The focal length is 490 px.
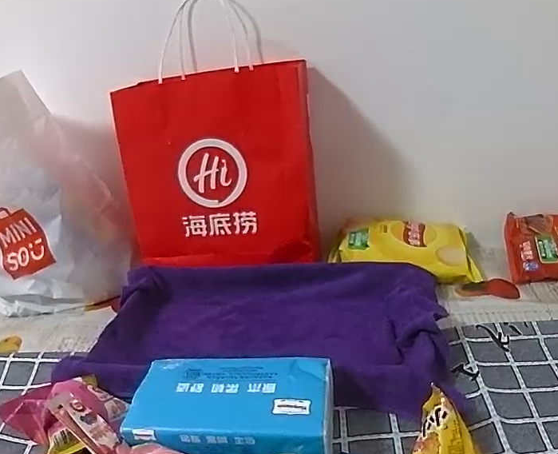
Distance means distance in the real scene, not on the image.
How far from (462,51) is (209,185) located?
1.187 ft

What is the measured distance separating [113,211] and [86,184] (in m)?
0.06

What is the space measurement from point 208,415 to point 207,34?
1.578 ft

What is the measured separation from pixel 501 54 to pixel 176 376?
54.7 cm

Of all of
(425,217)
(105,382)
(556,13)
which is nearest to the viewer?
(105,382)

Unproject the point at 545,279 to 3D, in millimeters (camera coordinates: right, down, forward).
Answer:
(345, 58, 574)

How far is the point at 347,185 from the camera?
0.68 m

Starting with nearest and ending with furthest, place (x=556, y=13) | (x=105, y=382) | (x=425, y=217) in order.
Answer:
(x=105, y=382) → (x=556, y=13) → (x=425, y=217)

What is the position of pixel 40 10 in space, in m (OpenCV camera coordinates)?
(-0.351, -0.329, 0.613)

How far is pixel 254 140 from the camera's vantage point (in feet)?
1.84

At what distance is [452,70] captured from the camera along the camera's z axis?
1.961ft

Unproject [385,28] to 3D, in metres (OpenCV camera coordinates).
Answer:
(0.125, -0.259, 0.588)

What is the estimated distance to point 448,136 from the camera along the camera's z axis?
0.63 meters

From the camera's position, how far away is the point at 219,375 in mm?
372

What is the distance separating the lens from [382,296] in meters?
0.55

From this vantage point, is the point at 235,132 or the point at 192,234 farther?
the point at 192,234

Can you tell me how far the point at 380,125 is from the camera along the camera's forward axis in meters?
0.64

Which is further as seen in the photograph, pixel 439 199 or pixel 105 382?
pixel 439 199

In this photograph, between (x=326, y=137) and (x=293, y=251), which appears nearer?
(x=293, y=251)

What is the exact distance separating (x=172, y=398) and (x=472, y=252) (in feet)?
1.61

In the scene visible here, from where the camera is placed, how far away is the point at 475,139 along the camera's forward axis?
629mm

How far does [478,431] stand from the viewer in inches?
13.68

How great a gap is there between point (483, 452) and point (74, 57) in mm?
691
